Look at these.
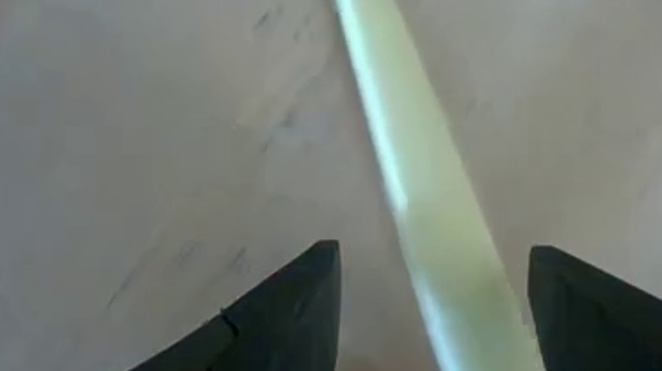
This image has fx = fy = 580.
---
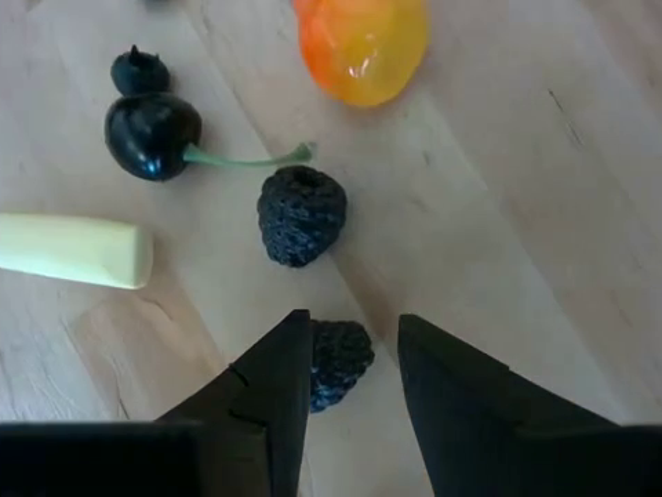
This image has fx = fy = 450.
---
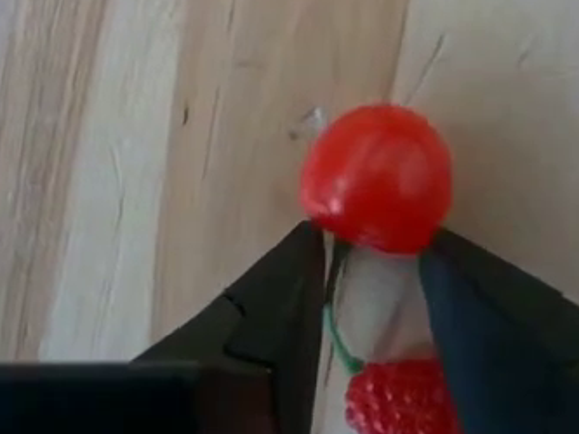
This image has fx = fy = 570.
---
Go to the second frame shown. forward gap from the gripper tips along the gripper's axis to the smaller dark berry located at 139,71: 3.8 cm
